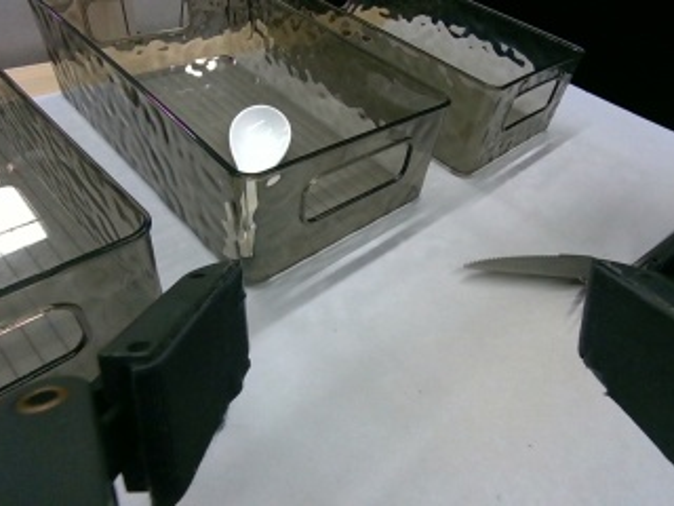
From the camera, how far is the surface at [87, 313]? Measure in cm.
17.7 cm

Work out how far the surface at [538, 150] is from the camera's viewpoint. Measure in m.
0.398 m

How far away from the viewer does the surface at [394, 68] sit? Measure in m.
0.304 m

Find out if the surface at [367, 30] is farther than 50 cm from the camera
no

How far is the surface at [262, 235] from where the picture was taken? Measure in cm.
23.2 cm

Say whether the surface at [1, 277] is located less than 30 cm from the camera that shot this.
yes

